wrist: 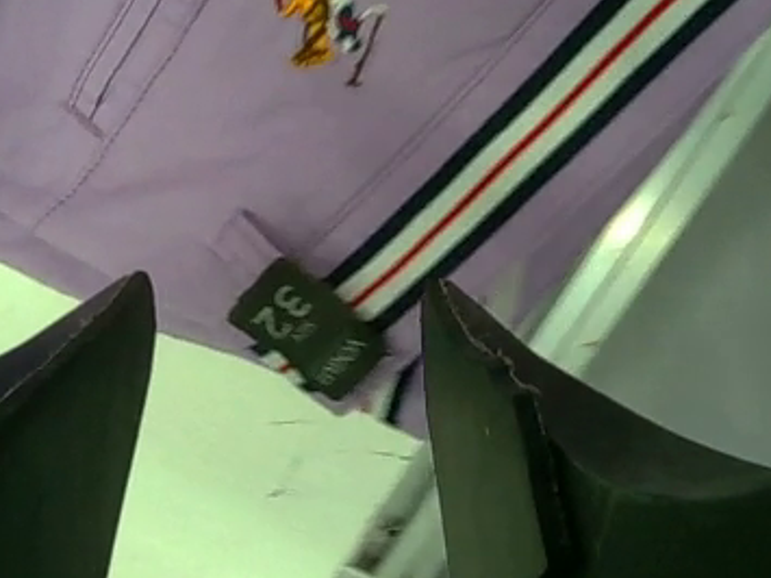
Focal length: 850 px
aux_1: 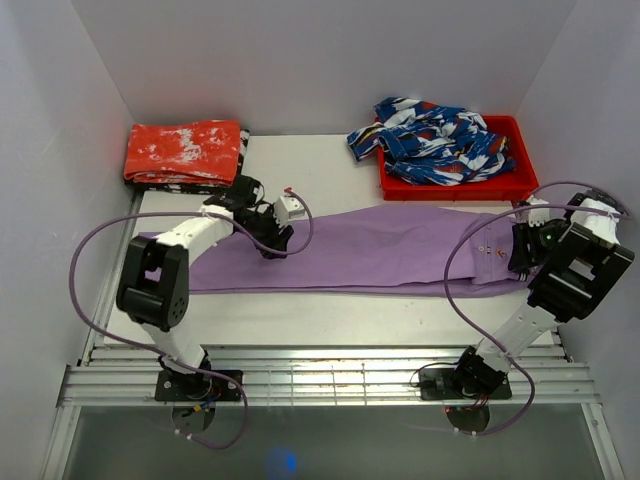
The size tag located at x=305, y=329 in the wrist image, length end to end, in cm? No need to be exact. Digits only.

4

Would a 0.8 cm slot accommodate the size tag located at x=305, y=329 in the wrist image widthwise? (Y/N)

N.

